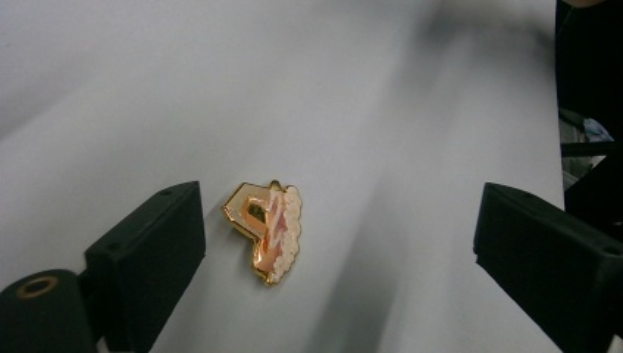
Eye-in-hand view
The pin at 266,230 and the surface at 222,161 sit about 37 mm from each other.
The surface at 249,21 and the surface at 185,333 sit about 157 mm from each other.
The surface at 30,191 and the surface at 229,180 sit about 64 mm from each other.
